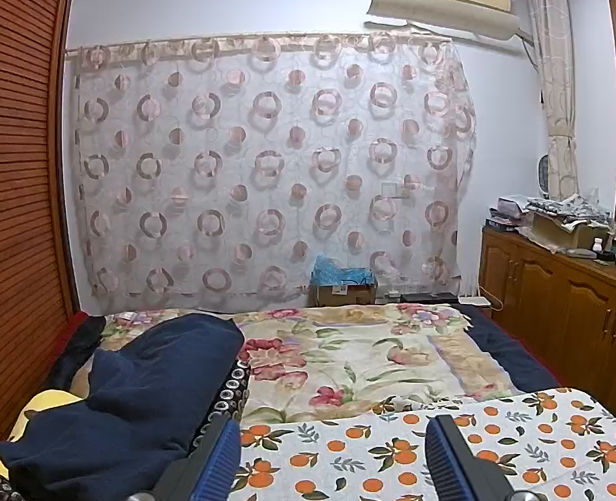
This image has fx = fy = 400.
Please report the distance between the lens and point (x=278, y=361). (Unit: m) Digits only. 1.16
Where along the depth axis is point (x=595, y=49), counting from the camera (m)? Digits only. 1.57
Point (x=175, y=257) and point (x=47, y=419): which is further from the camera? point (x=175, y=257)
what depth is point (x=295, y=233) at
(Unit: m) Digits only. 2.14
